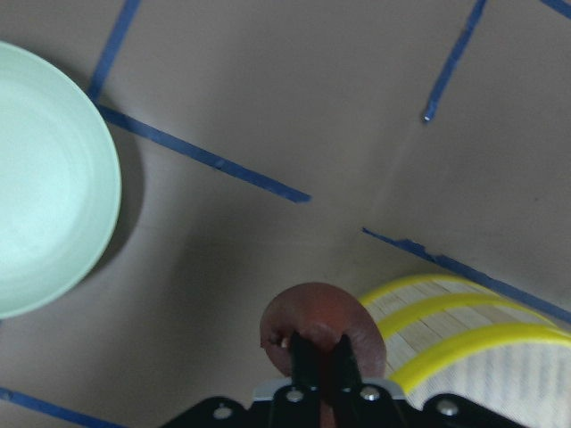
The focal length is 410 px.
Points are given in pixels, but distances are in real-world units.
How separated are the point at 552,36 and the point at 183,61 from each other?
30.1 centimetres

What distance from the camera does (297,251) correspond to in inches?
13.29

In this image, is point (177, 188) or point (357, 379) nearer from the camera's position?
point (357, 379)

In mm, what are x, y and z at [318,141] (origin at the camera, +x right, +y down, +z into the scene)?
(25, -59, 329)

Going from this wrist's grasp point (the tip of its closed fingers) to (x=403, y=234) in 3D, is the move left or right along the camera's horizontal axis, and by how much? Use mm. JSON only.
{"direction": "right", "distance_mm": 85}

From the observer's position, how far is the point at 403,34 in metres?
0.327

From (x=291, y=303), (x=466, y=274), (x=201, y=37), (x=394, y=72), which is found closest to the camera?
(x=291, y=303)

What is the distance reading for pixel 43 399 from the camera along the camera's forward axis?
327mm

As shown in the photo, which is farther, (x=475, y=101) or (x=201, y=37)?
(x=475, y=101)

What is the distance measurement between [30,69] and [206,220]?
16.0cm

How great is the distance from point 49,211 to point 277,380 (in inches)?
10.19

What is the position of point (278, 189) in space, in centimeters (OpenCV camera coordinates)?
(-0.7, -2.1, 32.9)

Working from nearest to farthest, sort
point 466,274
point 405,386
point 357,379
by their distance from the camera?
point 357,379, point 405,386, point 466,274

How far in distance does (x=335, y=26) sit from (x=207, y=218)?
179mm

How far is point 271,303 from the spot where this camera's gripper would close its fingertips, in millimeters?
31

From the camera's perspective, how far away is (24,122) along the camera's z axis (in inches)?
11.59

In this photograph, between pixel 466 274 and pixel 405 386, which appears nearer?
pixel 405 386

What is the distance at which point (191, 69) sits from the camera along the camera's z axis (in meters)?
0.311

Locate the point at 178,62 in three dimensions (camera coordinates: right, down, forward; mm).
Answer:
(-82, -115, 310)

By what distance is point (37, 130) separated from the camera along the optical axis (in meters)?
0.297

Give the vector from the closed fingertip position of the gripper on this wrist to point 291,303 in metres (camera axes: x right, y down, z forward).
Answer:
(-0.011, -0.023, 0.004)

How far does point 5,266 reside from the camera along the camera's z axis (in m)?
0.309

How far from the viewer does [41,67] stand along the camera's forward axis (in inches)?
11.16

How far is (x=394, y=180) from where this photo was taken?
1.116ft

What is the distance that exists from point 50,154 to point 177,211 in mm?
100

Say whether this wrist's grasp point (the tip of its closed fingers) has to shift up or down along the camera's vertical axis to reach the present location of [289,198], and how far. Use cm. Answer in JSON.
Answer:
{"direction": "up", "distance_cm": 7.1}

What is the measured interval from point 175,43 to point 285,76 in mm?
85
